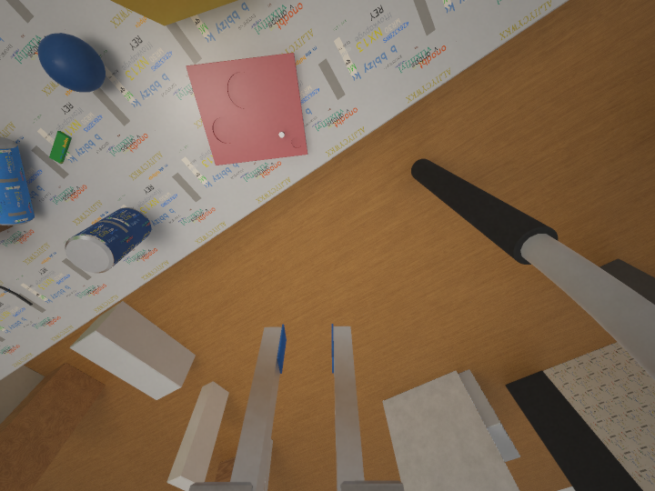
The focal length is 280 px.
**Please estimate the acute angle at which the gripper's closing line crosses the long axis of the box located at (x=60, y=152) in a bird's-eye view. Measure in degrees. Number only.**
51

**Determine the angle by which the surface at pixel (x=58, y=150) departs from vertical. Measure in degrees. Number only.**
89

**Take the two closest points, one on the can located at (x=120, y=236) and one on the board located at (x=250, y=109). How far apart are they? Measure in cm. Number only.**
17.2

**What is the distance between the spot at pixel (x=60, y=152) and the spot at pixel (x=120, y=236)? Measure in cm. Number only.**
17.2

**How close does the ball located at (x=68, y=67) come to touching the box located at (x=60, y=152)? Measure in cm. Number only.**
8.8

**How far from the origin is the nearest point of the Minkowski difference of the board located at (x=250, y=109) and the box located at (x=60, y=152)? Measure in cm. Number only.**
21.5

